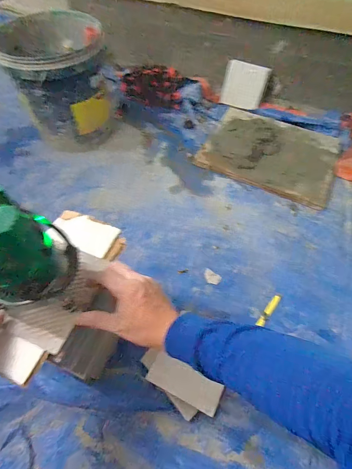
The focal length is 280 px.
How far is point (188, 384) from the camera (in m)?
0.577
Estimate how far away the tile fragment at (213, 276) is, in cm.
73.0
